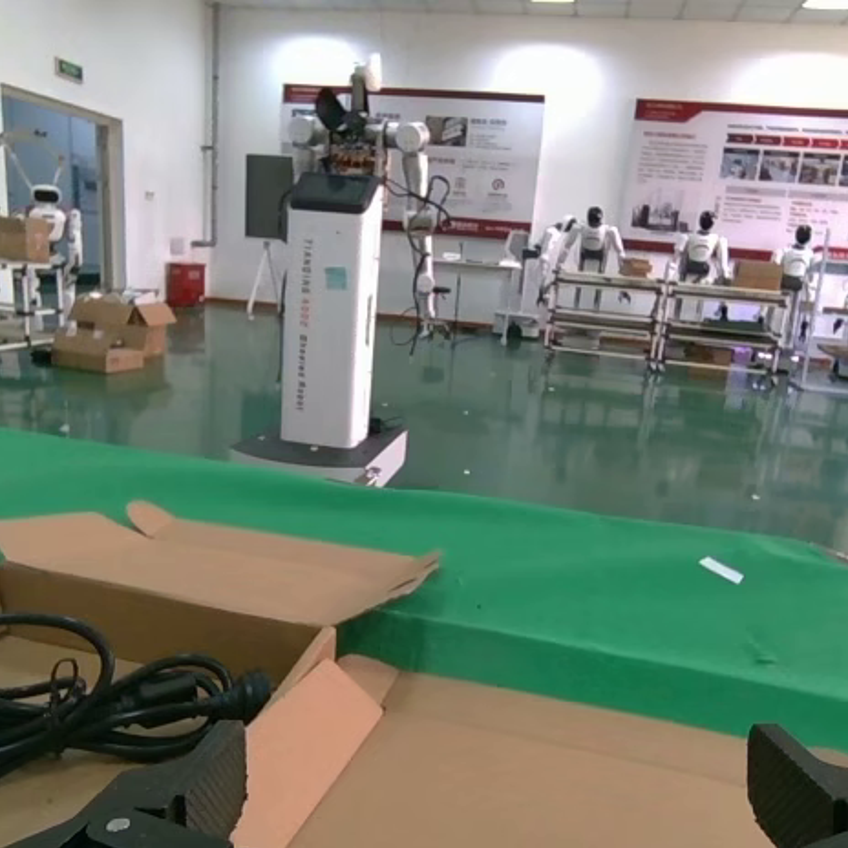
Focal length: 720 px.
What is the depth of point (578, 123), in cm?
617.5
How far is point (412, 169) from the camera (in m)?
2.672
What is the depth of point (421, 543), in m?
0.690
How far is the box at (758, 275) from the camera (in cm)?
544.0
